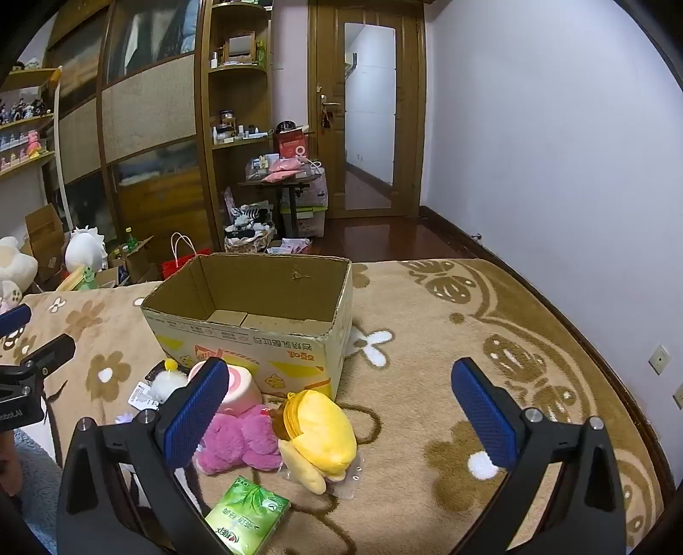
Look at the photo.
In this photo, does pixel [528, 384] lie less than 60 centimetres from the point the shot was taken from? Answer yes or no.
yes
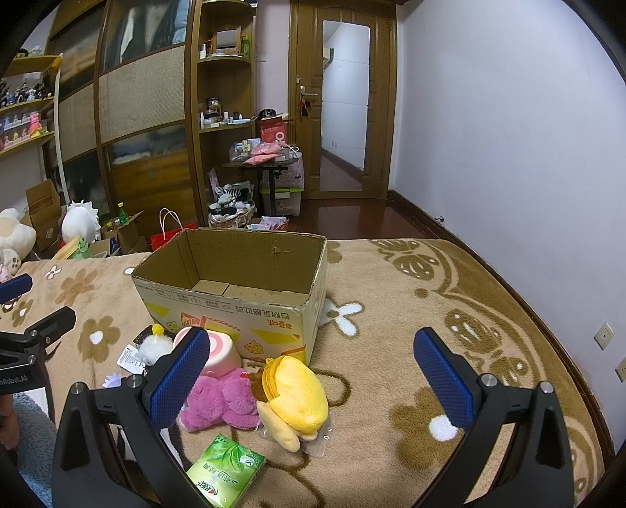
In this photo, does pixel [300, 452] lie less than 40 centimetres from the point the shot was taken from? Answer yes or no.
yes
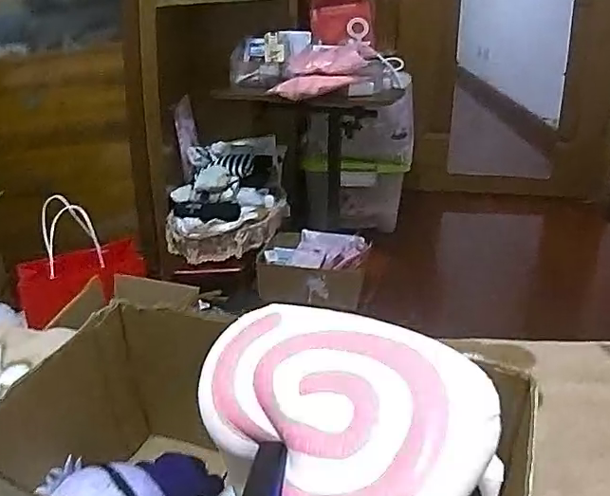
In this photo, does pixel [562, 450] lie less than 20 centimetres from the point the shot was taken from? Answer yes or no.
no
